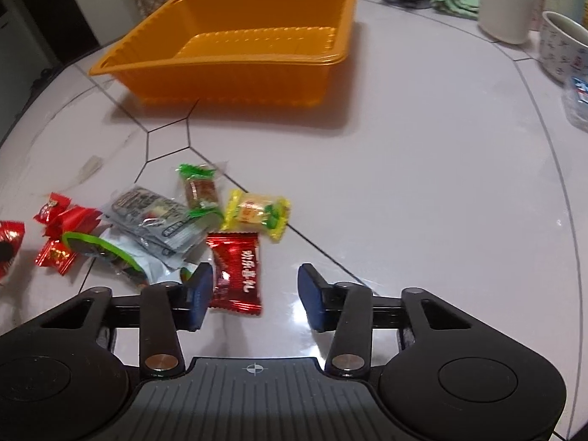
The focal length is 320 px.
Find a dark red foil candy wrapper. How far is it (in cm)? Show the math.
Pixel: (234, 252)
Edge pixels: (231, 233), (235, 312)
Size in pixels = √((235 − 231)² + (312 − 233)²) = 79 px
Actual size ≈ 5.1 cm
Distance = focal length × actual size ÷ size in pixels = 320 × 5.1 ÷ 79 = 20.7 cm
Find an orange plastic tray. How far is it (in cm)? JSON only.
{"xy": [260, 41], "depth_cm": 37.8}
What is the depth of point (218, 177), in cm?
26.0
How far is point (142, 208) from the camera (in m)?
0.221
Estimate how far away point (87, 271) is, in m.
0.235
